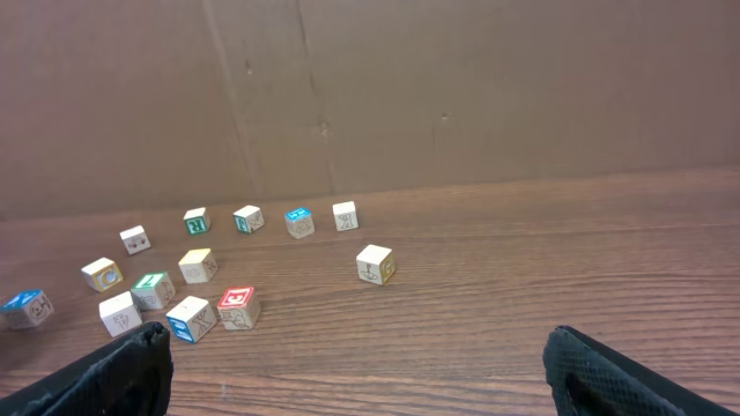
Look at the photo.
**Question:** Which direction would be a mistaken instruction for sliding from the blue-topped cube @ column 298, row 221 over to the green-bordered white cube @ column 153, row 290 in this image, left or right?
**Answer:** Right.

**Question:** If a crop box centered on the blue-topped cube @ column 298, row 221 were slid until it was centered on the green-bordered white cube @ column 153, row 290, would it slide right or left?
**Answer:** Left.

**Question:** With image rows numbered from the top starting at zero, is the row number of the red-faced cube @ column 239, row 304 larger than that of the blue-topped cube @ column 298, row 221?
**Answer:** Yes.

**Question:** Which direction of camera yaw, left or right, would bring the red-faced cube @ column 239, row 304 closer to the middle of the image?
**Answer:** Left.

